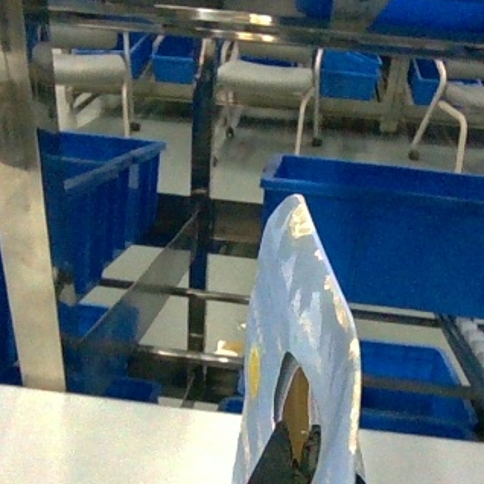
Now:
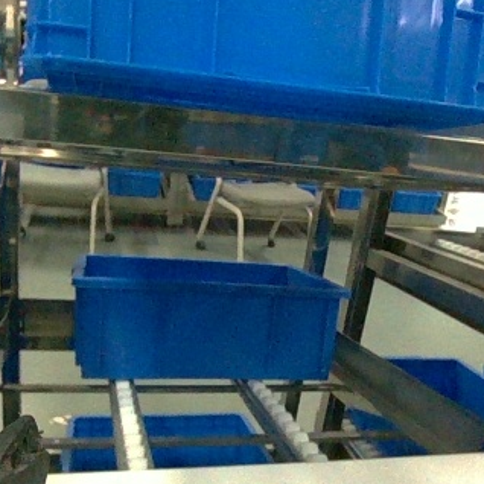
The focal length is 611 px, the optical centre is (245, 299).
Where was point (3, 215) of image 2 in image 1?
[197, 108]
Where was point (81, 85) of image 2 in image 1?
out of view
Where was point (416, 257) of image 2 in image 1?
out of view
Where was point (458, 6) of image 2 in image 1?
out of view
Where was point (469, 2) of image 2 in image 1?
out of view
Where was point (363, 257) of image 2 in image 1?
out of view
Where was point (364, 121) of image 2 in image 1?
out of view
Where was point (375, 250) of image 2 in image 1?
out of view
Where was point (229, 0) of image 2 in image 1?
out of view
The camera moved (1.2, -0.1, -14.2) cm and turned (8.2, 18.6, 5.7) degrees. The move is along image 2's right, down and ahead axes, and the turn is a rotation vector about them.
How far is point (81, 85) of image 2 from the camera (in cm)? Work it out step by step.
Same point in image 1: out of view, so can't triangulate
Estimated depth ≈ 46.3 cm
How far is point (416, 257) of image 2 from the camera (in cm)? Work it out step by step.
Same point in image 1: out of view, so can't triangulate
Estimated depth ≈ 118.8 cm
